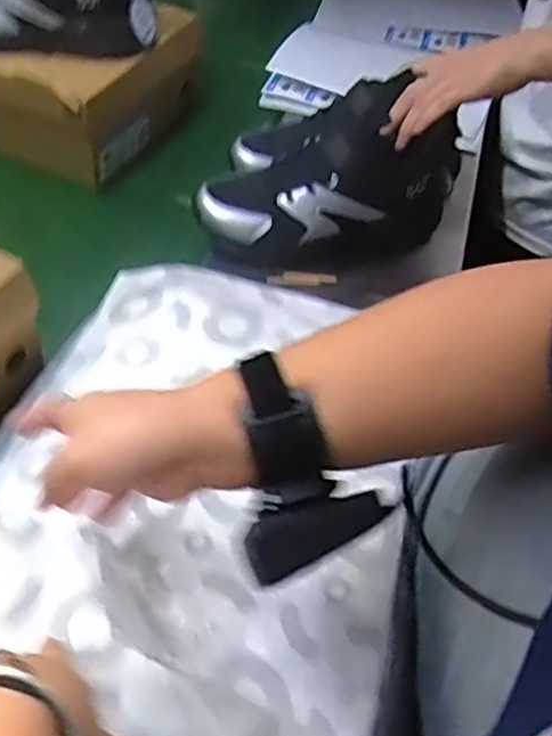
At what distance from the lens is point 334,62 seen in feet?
3.115

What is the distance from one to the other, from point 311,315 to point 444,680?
0.274 m

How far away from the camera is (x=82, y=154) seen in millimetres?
717

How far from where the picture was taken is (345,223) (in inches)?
26.26

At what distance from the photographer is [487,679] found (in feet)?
1.331

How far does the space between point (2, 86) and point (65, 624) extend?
526mm

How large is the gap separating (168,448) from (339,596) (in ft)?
0.567

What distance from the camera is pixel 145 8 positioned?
690 millimetres

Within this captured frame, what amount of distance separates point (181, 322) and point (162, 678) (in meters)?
0.273

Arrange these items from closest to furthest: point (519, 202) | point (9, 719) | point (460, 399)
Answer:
1. point (9, 719)
2. point (460, 399)
3. point (519, 202)

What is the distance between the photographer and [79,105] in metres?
0.653

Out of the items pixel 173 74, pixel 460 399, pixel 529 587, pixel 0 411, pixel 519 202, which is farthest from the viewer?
pixel 519 202

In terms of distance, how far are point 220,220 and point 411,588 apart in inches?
14.09

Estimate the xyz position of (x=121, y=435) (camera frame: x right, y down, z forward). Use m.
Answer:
(-0.073, 0.031, 0.332)

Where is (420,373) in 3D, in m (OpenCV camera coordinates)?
(0.066, 0.002, 0.340)

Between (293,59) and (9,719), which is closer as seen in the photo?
(9,719)

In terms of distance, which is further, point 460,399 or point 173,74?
point 173,74

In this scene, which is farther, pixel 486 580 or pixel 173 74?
pixel 173 74

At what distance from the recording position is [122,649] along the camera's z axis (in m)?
0.392

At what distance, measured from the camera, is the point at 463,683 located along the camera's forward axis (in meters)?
0.419

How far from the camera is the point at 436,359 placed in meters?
0.337

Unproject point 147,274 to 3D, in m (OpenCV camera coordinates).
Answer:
(-0.112, -0.083, 0.613)

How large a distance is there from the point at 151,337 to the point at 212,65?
0.420 m
